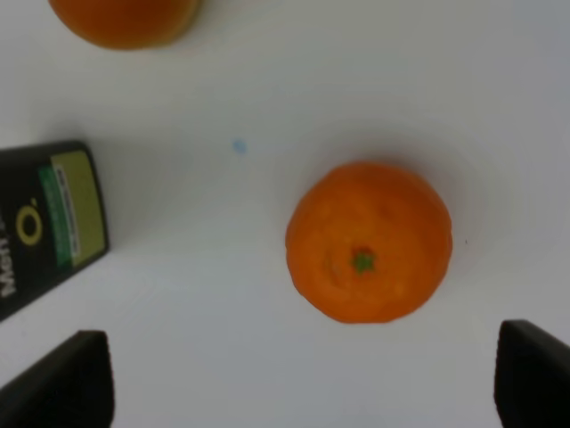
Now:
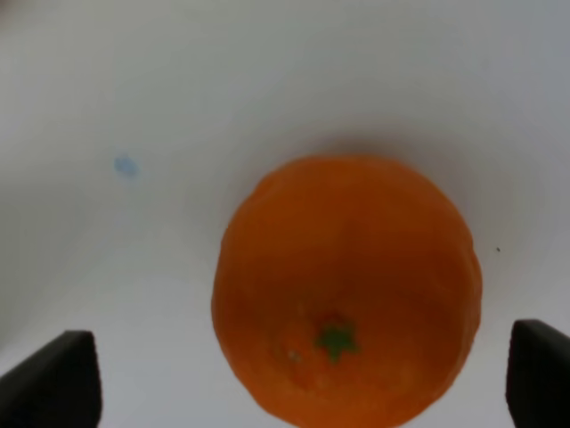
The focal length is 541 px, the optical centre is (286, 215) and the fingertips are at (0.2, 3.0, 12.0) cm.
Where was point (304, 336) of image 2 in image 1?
[344, 257]
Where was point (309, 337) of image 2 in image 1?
[347, 258]
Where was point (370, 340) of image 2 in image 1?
[382, 266]
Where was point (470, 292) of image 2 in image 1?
[444, 251]
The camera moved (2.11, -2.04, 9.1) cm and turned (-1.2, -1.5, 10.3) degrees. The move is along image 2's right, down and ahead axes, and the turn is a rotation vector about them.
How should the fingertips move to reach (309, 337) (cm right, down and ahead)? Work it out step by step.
Same point in image 1: (347, 258)
Lens distortion: small
With the camera's turn undone = (347, 258) rotated by (1.2, 1.5, -10.3) degrees = (367, 234)
Parallax in y = 234 - 337 = -103 px
Pixels from centre = 234 - 215 = 19 px
Depth = (focal length * move down - pixels from centre * move ahead) / parallax = (541 * (-2.04) - 19 * 9.1) / (-103) = (-1103.64 - 172.9) / (-103) = -1276.54 / (-103) = 12.4 cm
Right of the camera = (x - centre x) * depth / focal length = (309 - 286) * 12.4 / 541 = 0.5 cm
Down from the camera = (y - centre y) * depth / focal length = (337 - 215) * 12.4 / 541 = 2.8 cm
Offset = (right, down, depth) - fingertips = (0.5, 2.8, 12.4) - (0.2, 3.0, 12.0) = (0.3, -0.2, 0.4) cm
Would closing now pinch that exact spot? yes
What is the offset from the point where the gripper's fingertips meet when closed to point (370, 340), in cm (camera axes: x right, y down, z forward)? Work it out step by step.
Same point in image 1: (382, 266)
Lens distortion: small
With the camera's turn undone = (382, 266) rotated by (1.2, 1.5, -10.3) degrees = (403, 236)
Parallax in y = 236 - 340 = -104 px
Pixels from centre = 236 - 215 = 21 px
Depth = (focal length * move down - pixels from centre * move ahead) / parallax = (541 * (-2.04) - 21 * 9.1) / (-104) = (-1103.64 - 191.1) / (-104) = -1294.74 / (-104) = 12.4 cm
Right of the camera = (x - centre x) * depth / focal length = (370 - 286) * 12.4 / 541 = 1.9 cm
Down from the camera = (y - centre y) * depth / focal length = (340 - 215) * 12.4 / 541 = 2.9 cm
Offset = (right, down, depth) - fingertips = (1.9, 2.9, 12.4) - (0.2, 3.0, 12.0) = (1.7, -0.1, 0.4) cm
Would closing now pinch that exact spot? yes
